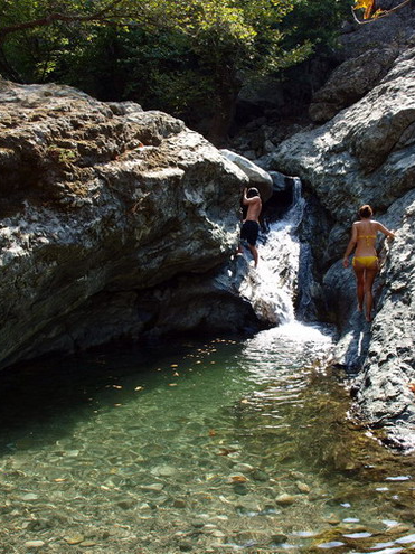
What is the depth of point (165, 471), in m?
6.035
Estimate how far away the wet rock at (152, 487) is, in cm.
568.0
